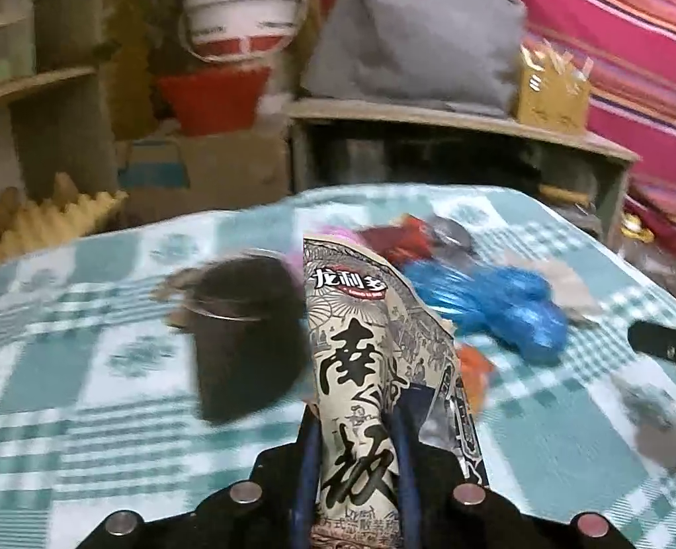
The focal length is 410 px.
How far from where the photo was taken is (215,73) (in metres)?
0.689

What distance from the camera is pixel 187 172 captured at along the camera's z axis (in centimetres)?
71.4

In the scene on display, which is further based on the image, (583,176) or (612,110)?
(612,110)

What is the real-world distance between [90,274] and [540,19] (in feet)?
3.915

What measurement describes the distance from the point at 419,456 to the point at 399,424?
16 millimetres

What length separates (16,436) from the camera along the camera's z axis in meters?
0.184

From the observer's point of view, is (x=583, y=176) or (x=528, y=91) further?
(x=583, y=176)

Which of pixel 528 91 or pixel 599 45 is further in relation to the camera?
pixel 599 45

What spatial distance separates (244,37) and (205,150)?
35.1 cm

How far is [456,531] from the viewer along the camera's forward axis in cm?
6.6

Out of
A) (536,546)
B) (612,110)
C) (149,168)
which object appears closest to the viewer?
(536,546)

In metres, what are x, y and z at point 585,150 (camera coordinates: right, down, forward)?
(0.574, -0.308, 0.804)

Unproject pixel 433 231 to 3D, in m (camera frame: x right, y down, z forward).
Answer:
(0.069, -0.032, 0.293)

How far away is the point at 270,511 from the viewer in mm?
71

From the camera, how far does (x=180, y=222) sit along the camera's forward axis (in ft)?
1.337

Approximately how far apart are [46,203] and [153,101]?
0.355m

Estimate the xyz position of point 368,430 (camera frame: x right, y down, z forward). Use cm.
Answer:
(0.8, 4.2, 10.5)

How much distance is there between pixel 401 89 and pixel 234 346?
821 millimetres

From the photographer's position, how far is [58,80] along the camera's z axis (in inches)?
19.79

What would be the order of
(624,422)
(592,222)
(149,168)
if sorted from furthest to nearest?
(592,222)
(149,168)
(624,422)

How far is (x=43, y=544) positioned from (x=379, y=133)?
92.9 centimetres

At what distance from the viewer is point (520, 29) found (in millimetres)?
712

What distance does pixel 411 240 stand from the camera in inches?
11.72
